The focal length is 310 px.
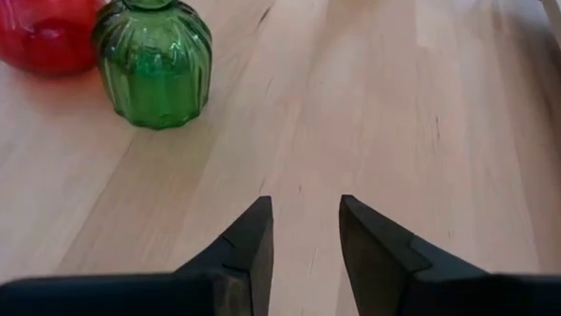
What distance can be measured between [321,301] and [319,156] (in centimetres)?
9.0

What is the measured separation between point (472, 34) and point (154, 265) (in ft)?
1.23

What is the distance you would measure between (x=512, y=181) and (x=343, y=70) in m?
0.16

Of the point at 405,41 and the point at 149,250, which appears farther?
the point at 405,41

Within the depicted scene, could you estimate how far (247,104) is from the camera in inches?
8.52

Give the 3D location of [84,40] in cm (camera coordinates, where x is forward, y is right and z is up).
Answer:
(18.3, -11.8, 7.1)

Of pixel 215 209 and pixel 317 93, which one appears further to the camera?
pixel 317 93

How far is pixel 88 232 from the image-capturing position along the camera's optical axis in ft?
0.50

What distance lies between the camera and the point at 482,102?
0.931 ft

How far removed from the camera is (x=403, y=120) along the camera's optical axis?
0.25 m

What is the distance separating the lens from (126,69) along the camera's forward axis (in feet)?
0.52

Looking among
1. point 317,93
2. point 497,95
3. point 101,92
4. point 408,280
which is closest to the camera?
point 408,280

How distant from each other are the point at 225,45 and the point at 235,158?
0.10 metres

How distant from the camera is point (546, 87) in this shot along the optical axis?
0.32 metres

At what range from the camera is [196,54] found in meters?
0.17

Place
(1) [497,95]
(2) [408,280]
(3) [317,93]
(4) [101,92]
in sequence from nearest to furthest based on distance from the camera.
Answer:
(2) [408,280], (4) [101,92], (3) [317,93], (1) [497,95]

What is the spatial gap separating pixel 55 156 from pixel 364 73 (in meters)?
0.23

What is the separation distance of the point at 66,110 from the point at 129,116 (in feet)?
0.12

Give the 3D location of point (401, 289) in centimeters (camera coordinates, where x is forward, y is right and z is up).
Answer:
(6.4, 2.5, -2.7)

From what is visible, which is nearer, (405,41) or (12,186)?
(12,186)

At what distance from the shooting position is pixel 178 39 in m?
0.16

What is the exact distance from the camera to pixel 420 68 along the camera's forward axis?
0.934ft

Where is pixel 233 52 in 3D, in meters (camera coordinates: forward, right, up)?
(0.237, -0.036, 0.080)
